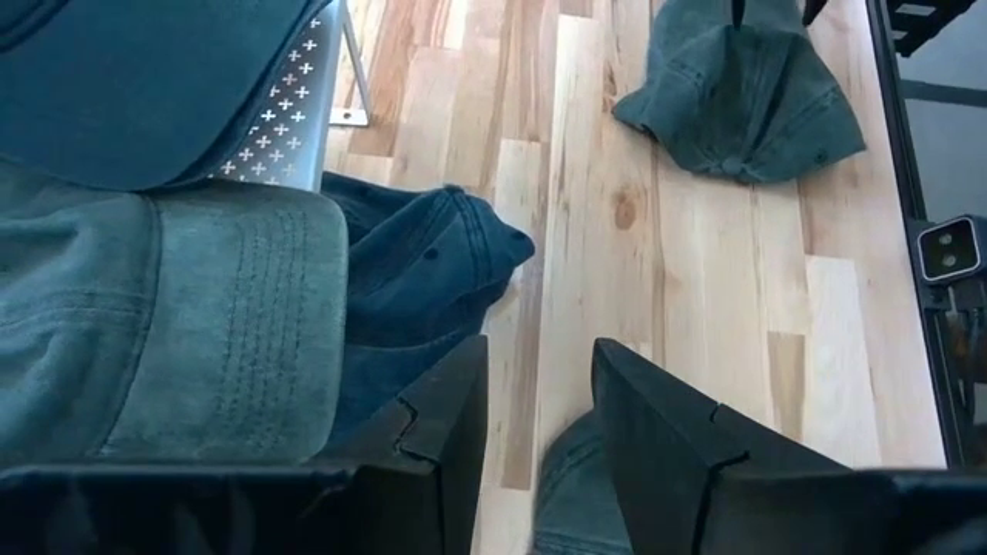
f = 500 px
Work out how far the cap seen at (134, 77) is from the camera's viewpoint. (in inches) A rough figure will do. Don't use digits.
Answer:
eight inches
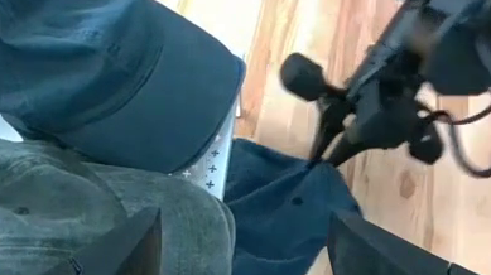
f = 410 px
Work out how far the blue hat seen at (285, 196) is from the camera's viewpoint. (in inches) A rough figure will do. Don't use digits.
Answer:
eighteen inches
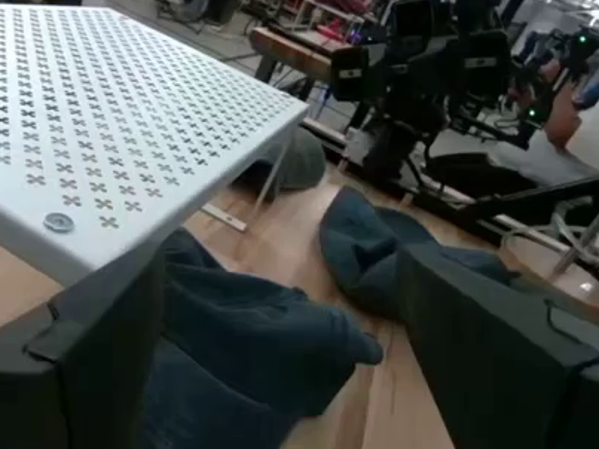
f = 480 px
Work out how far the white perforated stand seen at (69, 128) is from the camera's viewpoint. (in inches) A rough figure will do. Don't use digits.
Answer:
eight inches
